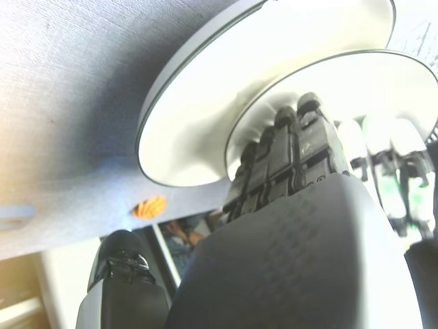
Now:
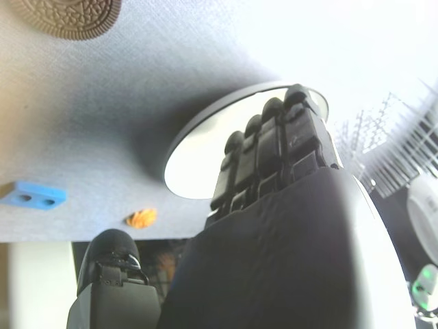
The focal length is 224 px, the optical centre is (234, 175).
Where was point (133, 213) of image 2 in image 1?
[138, 205]
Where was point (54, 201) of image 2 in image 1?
[21, 220]
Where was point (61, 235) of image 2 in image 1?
[63, 240]
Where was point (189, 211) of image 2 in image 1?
[204, 189]
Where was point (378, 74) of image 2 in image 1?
out of view
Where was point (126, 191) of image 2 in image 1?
[115, 188]
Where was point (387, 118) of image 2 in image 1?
out of view
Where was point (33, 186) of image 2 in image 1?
out of view
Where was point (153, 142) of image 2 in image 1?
[119, 127]
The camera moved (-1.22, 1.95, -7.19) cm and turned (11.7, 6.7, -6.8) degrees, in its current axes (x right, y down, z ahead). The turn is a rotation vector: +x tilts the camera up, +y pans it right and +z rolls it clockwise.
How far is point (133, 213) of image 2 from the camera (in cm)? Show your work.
Same point in image 1: (138, 205)
Lens distortion: small
Corrected for the turn = (138, 205) rotated by (-11.7, -6.7, 6.8) degrees = (94, 242)
Shift in x = 94 - 133 = -39 px
Pixels from centre = 94 - 234 = -140 px
Depth = (focal length * move right - pixels from centre * move ahead) / shift = (224 * (-1.22) - (-140) * (-7.19)) / (-39) = (-273.28 - 1006.6) / (-39) = -1279.88 / (-39) = 32.8 cm
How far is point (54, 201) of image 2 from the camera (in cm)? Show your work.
Same point in image 1: (21, 220)
Lens distortion: small
Corrected for the turn = (21, 220) rotated by (-11.7, -6.7, 6.8) degrees = (-59, 247)
Shift in x = -59 - 54 = -113 px
Pixels from centre = -59 - 234 = -293 px
Depth = (focal length * move right - pixels from centre * move ahead) / shift = (224 * (-1.22) - (-293) * (-7.19)) / (-113) = (-273.28 - 2106.67) / (-113) = -2379.95 / (-113) = 21.1 cm
